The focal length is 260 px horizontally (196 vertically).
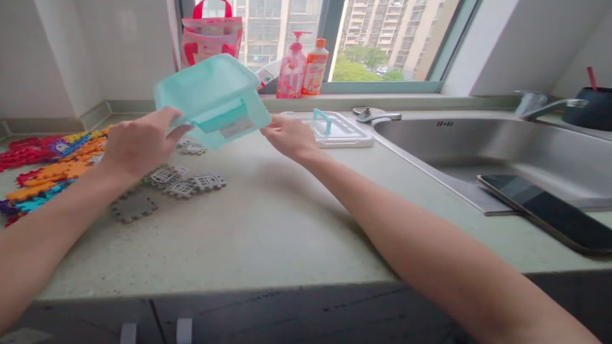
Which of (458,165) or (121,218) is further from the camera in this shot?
(458,165)

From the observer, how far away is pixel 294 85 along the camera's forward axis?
771 mm

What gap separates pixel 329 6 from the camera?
705 mm

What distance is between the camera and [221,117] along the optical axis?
37.4 centimetres

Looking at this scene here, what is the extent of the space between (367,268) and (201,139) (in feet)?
1.345

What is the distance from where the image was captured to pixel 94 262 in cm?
27.7

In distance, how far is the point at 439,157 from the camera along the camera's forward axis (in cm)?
91.3

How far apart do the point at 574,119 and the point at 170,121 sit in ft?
3.515

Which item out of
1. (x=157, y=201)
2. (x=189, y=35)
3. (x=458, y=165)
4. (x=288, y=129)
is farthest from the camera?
(x=458, y=165)

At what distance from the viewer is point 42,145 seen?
431mm

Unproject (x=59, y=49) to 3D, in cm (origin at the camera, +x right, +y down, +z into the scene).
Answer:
(-51.6, -33.1, 39.4)

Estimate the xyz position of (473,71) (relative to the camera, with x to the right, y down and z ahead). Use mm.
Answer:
(514, -424, 924)

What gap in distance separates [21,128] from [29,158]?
210mm

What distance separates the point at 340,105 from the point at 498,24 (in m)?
0.521

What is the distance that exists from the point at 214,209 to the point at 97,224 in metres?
0.155

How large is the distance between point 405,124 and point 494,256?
627 mm

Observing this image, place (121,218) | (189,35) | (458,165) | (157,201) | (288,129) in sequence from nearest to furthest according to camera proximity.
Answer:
1. (121,218)
2. (157,201)
3. (288,129)
4. (189,35)
5. (458,165)

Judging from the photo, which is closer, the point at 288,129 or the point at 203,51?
the point at 288,129

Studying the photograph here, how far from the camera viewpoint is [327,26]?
0.742m

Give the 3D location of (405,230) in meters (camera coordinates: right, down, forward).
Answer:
(0.089, 0.069, 0.313)

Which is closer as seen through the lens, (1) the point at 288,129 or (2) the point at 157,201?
(2) the point at 157,201

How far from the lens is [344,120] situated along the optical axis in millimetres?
735

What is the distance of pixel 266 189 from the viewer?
436 mm
